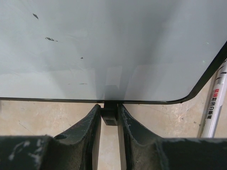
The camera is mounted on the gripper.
distance from camera to pixel 17,85?
[A] 0.24m
[B] 0.13m
Answer: B
From where this photo was taken, how far away is pixel 1,52?
[A] 0.05m
[B] 0.18m
[C] 0.09m
Answer: C
Distance of the table at 34,118 from the lens?
[A] 0.36m
[B] 0.05m
[C] 0.19m
[D] 0.09m
Answer: C
Camera distance of pixel 100,24?
[A] 0.03m
[B] 0.10m
[C] 0.07m
[D] 0.05m
Answer: C
Roughly how far is the whiteboard at 105,46 from pixel 162,91 in the actual scene?
[A] 0.03m
[B] 0.06m
[C] 0.22m
[D] 0.11m
Answer: B
